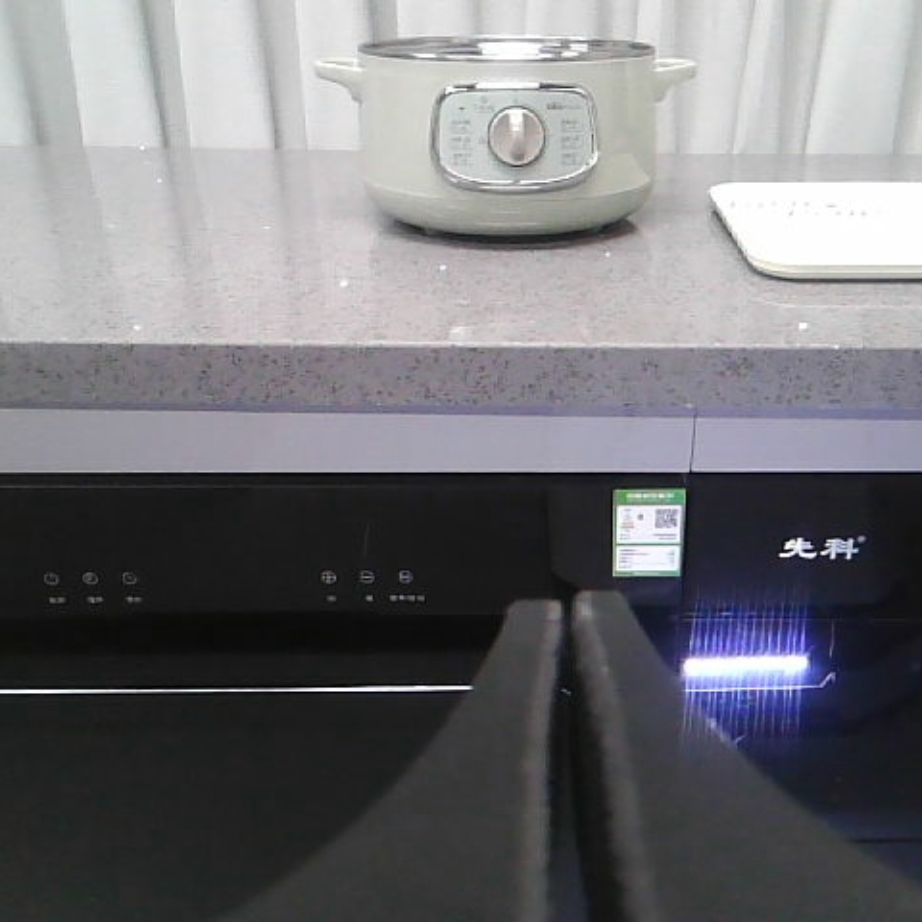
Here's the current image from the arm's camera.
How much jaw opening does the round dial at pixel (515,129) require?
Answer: 0.04 metres
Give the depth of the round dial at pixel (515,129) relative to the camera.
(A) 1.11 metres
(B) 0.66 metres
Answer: B
